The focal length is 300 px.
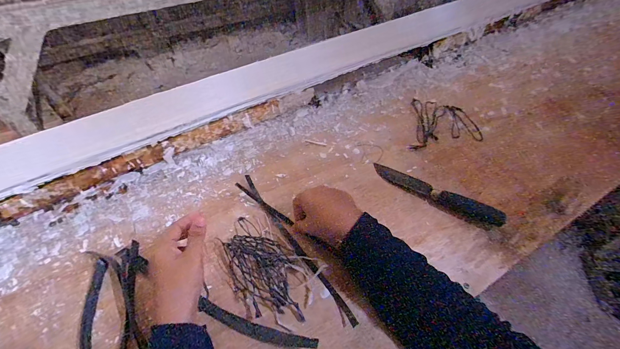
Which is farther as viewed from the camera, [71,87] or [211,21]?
[211,21]

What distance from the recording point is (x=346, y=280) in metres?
0.396

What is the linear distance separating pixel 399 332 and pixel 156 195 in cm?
42.0

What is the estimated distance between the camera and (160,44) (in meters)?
1.981

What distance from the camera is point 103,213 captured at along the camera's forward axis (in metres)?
0.468

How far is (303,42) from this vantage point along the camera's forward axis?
7.534ft

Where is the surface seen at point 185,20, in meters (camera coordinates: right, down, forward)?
(-0.853, -1.050, 2.019)

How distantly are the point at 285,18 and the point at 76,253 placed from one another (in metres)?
2.220

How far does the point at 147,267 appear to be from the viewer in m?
0.405

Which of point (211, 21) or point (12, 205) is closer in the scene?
point (12, 205)

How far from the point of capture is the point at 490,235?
1.492ft

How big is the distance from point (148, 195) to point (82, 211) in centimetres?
9.8

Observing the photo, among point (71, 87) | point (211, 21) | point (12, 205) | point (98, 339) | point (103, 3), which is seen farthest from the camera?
point (211, 21)

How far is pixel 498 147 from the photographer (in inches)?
22.49

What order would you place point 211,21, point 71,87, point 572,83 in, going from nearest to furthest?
1. point 572,83
2. point 71,87
3. point 211,21

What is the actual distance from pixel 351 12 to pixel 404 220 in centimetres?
187.2

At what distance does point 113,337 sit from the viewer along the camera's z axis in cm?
36.3

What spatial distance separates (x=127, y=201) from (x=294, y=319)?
1.083 feet

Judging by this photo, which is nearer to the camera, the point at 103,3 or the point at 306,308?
the point at 306,308

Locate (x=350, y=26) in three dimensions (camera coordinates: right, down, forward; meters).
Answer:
(0.277, -1.018, 2.042)

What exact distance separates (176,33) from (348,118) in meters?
1.911

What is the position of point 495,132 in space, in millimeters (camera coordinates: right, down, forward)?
(374, -85, 598)

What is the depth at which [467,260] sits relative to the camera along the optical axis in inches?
17.03
